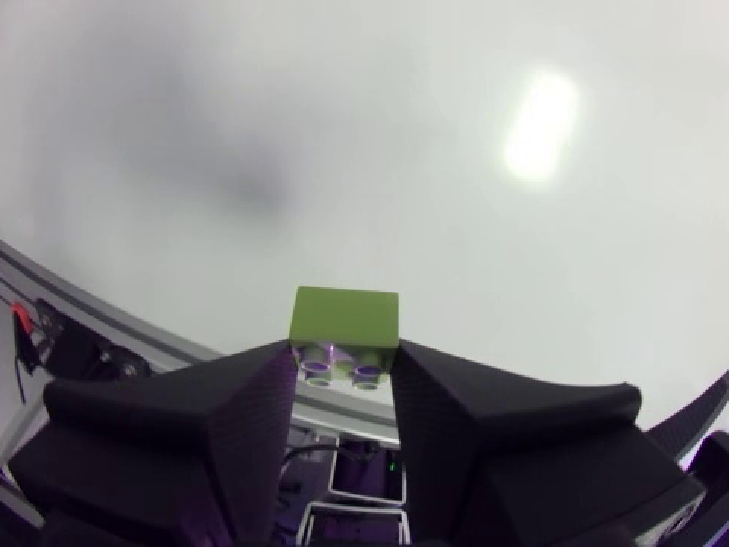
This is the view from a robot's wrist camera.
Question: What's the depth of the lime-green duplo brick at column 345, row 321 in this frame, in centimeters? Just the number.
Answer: 10.3

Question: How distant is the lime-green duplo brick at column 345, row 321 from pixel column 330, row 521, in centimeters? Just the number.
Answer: 20.4

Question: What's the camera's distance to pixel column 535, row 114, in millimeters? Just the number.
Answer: 173

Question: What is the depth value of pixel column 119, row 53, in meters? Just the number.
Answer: 0.159

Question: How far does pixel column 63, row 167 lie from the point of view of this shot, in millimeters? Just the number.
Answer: 204

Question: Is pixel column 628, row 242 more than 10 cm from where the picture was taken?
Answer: yes

